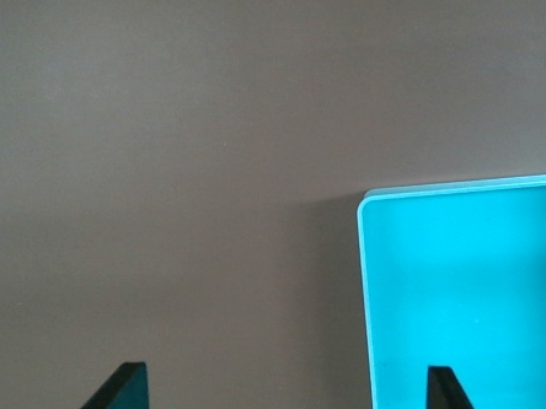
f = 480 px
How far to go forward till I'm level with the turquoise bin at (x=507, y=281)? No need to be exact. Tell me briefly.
33 centimeters along the approach axis.

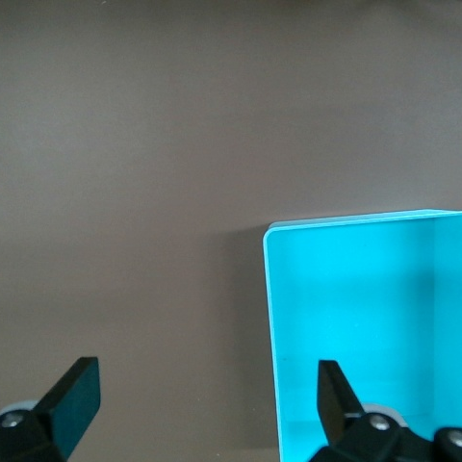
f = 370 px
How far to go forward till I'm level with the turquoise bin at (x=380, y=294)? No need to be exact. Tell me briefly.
33 centimeters along the approach axis.

